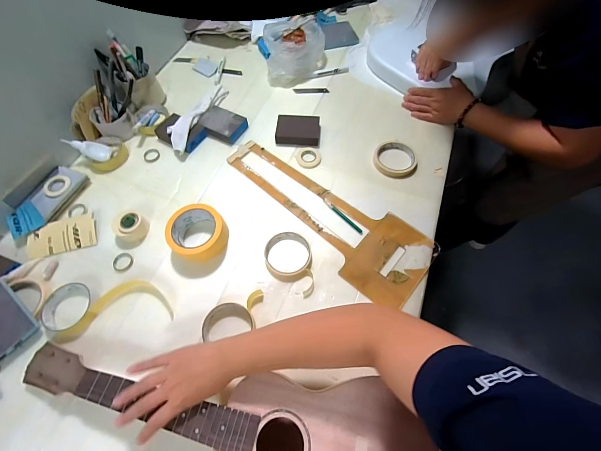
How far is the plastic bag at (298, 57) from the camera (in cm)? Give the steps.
Edges: (292, 20), (292, 87)
Real size ≈ 17.1 cm
Size in pixels = 87 - 20 = 67 px
Focal length ≈ 290 px
Depth = focal length · real size / size in pixels = 290 · 17.1 / 67 = 74.0 cm
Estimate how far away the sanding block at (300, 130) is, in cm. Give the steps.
Edges: (275, 131), (320, 130)
Real size ≈ 10.3 cm
Size in pixels = √((320 - 275)² + (131 - 130)²) = 45 px
Depth = focal length · real size / size in pixels = 290 · 10.3 / 45 = 66.4 cm
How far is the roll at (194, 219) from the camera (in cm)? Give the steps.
Edges: (164, 232), (229, 232)
Real size ≈ 11.7 cm
Size in pixels = 229 - 164 = 65 px
Depth = focal length · real size / size in pixels = 290 · 11.7 / 65 = 52.2 cm
